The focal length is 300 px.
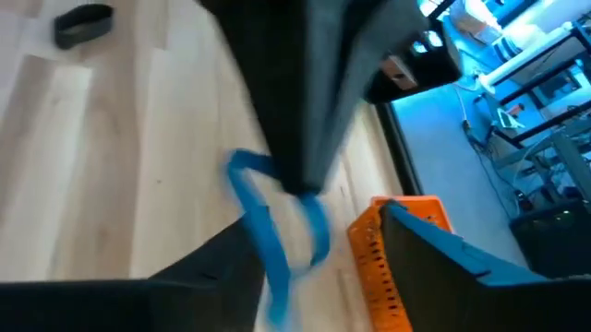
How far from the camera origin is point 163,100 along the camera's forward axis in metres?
0.280

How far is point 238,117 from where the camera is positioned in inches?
12.53

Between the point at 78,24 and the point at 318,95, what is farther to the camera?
the point at 78,24

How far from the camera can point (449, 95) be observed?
2.989 meters

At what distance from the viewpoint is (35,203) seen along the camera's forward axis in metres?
0.194

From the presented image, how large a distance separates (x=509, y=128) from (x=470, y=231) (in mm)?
1565

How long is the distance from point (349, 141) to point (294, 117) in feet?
1.051

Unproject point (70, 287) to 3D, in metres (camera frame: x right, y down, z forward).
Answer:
(-0.026, 0.014, 0.034)

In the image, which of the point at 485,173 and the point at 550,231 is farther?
the point at 485,173

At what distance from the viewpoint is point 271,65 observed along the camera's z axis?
0.092 metres

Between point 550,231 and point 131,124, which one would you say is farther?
point 550,231

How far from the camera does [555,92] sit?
128.58 inches

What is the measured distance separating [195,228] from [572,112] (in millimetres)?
3400

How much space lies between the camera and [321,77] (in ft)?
0.287

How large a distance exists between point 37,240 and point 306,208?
196 mm

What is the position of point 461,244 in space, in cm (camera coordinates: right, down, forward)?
(3.9, 1.9, 7.3)

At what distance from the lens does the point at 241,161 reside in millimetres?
100

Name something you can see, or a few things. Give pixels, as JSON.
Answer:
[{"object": "blue rubber band", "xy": [270, 233]}]
